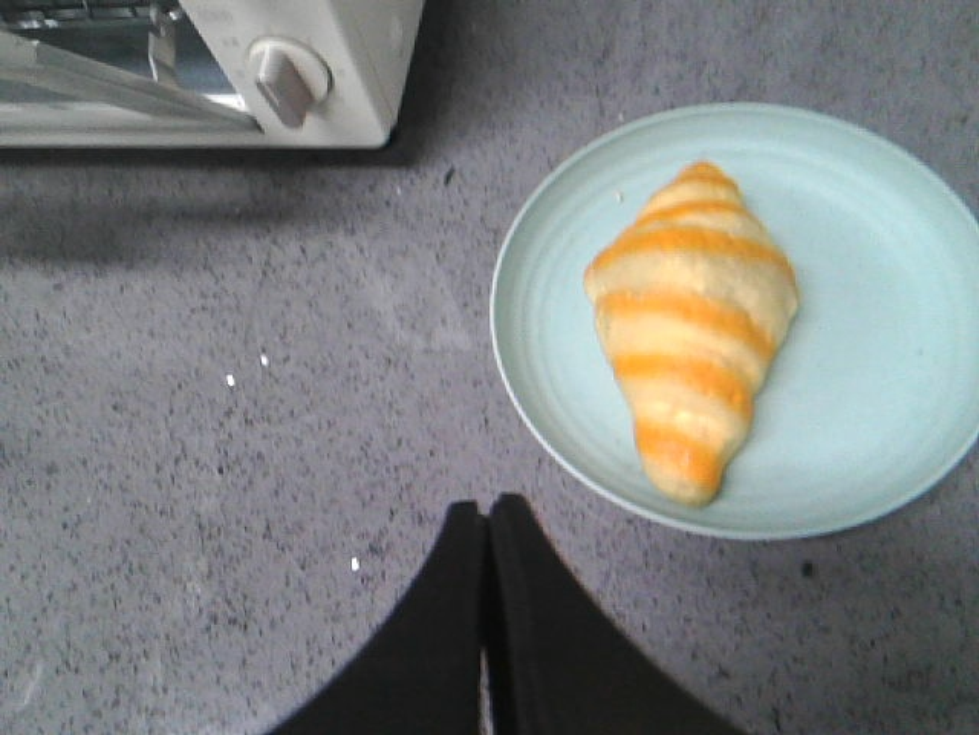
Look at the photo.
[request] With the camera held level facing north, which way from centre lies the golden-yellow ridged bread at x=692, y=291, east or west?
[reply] East
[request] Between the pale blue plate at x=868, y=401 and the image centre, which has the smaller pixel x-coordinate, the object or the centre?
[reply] The centre
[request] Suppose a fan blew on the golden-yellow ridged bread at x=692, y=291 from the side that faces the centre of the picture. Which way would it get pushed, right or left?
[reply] Right
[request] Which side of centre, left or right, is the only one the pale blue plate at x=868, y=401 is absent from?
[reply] Left
